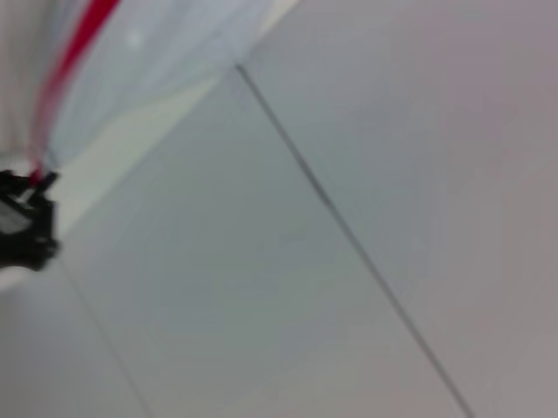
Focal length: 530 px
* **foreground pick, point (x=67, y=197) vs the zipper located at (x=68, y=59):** zipper located at (x=68, y=59)
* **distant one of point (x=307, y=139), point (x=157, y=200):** point (x=157, y=200)
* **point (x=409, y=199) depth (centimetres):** 44.6
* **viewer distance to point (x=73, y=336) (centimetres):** 70.6
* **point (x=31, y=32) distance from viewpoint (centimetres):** 31.3
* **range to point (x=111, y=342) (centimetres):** 66.5
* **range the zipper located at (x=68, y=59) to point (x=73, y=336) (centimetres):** 46.2
